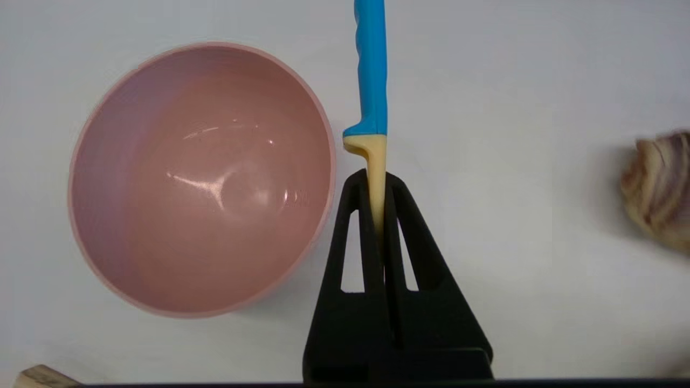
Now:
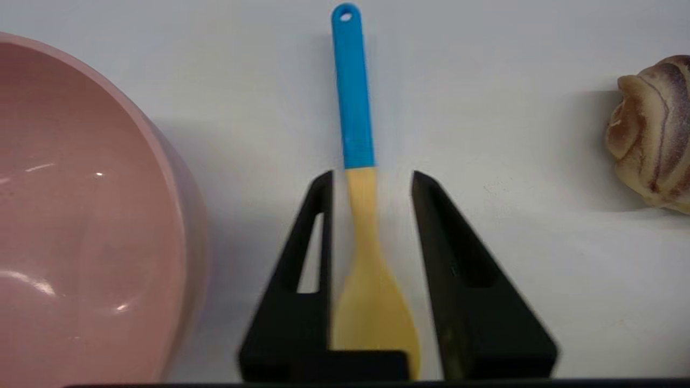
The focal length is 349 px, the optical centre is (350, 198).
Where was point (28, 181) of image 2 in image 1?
[213, 133]
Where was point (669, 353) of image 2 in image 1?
[643, 353]
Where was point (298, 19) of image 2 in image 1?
[405, 57]
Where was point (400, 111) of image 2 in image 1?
[467, 135]
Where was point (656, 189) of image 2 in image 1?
[649, 222]
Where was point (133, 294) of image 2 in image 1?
[261, 222]
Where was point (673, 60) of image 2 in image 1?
[680, 132]
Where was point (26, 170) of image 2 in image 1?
[215, 126]
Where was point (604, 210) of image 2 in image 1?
[610, 236]
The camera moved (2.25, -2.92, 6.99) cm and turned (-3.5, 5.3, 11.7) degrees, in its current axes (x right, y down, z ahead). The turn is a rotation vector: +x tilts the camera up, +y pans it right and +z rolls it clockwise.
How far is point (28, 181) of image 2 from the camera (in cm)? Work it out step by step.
Same point in image 1: (213, 133)
Lens distortion: small
With the camera's turn undone = (213, 133) rotated by (3.5, -5.3, -11.7) degrees = (159, 142)
Disparity in x = 159 - 28 = 131 px
Pixels from centre = 159 - 350 = -191 px
Depth = (focal length * move right - pixels from centre * move ahead) / disparity = (349 * 2.25 - (-191) * 6.99) / 131 = (785.25 - (-1335.09)) / 131 = 2120.34 / 131 = 16.2 cm
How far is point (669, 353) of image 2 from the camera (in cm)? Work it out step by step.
Same point in image 1: (643, 353)
Lens distortion: small
With the camera's turn undone = (643, 353) rotated by (3.5, -5.3, -11.7) degrees = (608, 265)
Disparity in y = 265 - 353 = -88 px
Pixels from centre = 265 - 198 = 67 px
Depth = (focal length * move down - pixels from centre * move ahead) / disparity = (349 * (-2.92) - 67 * 6.99) / (-88) = (-1019.08 - 468.33) / (-88) = -1487.41 / (-88) = 16.9 cm
